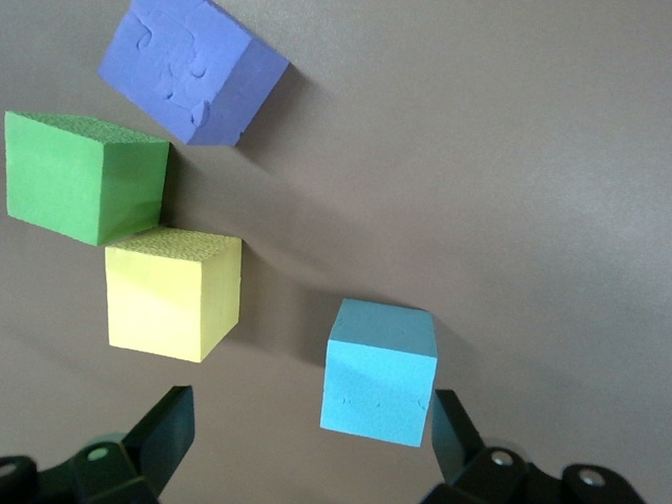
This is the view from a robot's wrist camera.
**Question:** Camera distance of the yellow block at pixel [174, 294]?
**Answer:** About 23.1 centimeters.

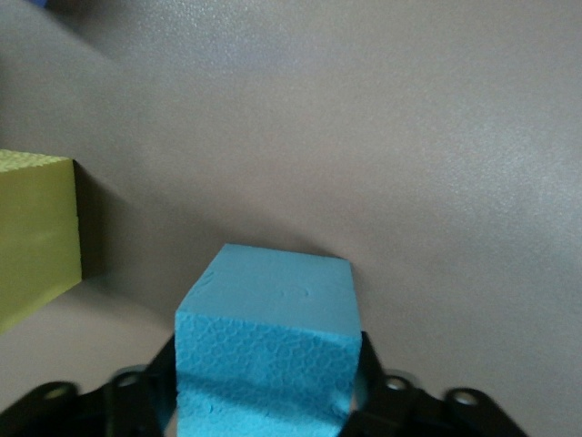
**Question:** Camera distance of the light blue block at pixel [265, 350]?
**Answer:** About 11.0 centimeters.

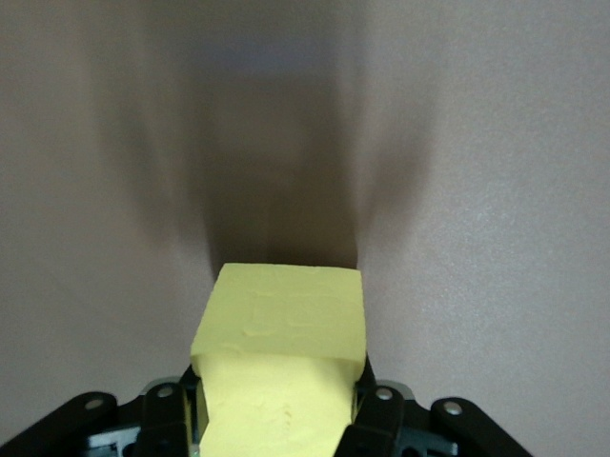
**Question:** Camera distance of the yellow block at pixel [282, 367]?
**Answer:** About 12.4 centimeters.

